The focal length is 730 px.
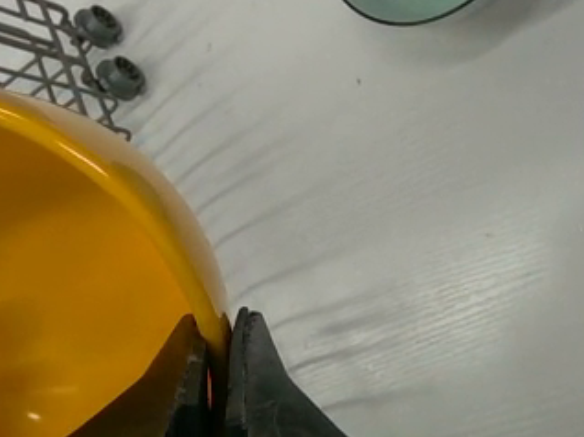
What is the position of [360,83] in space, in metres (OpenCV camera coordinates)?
(0.040, -0.080, 0.434)

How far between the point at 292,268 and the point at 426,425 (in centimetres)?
12.3

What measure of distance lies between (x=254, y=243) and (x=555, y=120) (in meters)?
0.199

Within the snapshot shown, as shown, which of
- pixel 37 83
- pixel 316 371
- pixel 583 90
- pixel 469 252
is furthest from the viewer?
pixel 37 83

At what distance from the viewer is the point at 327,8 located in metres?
0.451

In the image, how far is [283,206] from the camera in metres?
0.462

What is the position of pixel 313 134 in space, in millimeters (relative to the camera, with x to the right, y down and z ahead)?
(13, -52, 452)

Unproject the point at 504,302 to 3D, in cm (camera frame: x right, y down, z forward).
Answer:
(10.9, 4.3, 37.9)

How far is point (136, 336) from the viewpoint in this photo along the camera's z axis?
0.181 m

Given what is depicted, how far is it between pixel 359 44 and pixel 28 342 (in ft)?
0.999

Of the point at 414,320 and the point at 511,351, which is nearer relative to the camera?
the point at 511,351

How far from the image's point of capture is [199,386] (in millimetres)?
101

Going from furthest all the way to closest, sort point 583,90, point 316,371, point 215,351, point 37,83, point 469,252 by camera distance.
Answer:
point 37,83 → point 316,371 → point 469,252 → point 583,90 → point 215,351

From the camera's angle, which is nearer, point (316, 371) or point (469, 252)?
point (469, 252)

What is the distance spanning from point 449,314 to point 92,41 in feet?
1.080

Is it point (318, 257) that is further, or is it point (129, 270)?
point (318, 257)

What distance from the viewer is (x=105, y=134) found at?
0.138 m

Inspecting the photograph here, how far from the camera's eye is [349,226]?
43.4 centimetres

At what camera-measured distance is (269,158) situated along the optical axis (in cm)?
47.0

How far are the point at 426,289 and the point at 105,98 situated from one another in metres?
0.278

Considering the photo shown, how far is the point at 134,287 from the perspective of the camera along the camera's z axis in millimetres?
178

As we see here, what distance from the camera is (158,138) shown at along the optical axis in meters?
0.528

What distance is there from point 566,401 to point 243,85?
0.275 metres
